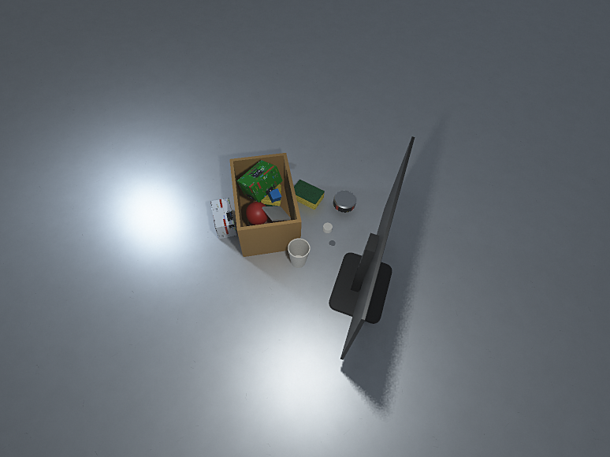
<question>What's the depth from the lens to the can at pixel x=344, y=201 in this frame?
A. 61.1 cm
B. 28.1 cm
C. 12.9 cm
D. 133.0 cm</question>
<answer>D</answer>
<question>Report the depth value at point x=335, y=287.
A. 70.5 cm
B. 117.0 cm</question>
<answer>B</answer>
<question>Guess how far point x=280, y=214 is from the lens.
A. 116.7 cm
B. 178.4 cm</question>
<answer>A</answer>
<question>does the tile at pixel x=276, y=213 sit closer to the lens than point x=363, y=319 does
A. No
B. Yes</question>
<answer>A</answer>
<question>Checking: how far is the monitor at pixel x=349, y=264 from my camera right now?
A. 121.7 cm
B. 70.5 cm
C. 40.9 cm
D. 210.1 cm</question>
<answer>A</answer>
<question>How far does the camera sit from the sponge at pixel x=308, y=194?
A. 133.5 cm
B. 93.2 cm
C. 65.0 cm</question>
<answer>A</answer>
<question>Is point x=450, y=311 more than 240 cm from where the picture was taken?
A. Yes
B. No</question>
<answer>B</answer>
